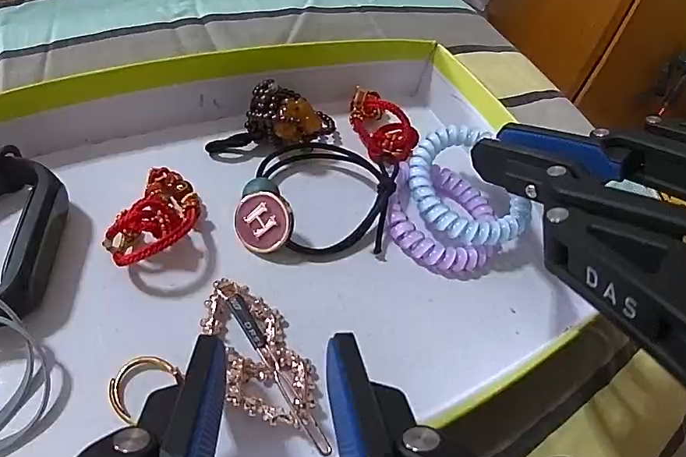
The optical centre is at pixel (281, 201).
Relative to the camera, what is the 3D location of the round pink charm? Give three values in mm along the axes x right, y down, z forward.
-6, -2, 161
